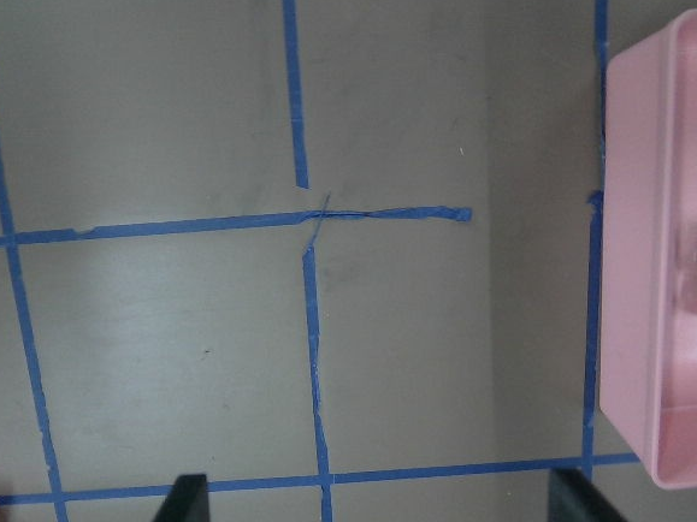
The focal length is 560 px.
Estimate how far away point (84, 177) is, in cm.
44.8
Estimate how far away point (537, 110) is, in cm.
43.7
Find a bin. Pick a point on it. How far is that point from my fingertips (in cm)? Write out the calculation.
Where the fingertips would meet: at (375, 484), depth ≈ 16.0 cm
Bin: at (644, 294), depth ≈ 38.7 cm
Forward = object depth - fingertip depth = 38.7 - 16.0 = 22.7 cm
Right of the fingertips ≈ 20.4 cm
Down from the fingertips ≈ -5.0 cm
Distance = √(forward² + right² + down²) = √(22.7² + 20.4² + (-5.0)²) = 30.9 cm
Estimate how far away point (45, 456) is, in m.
0.50
